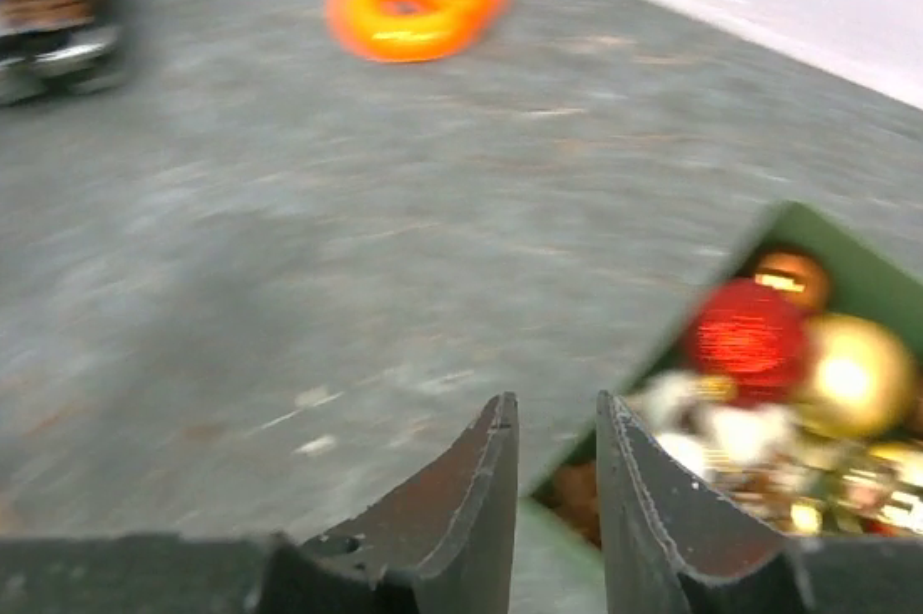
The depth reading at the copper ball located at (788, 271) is 34.6cm.
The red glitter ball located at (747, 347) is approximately 5.3cm in width.
